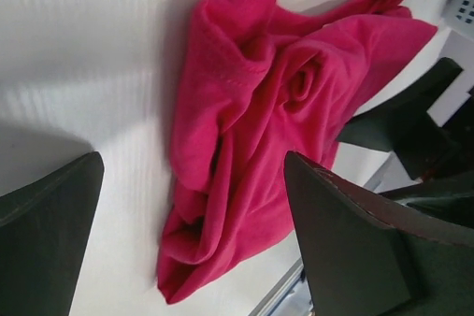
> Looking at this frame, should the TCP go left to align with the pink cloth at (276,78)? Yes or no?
no
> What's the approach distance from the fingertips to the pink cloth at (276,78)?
Approx. 3.3 cm.
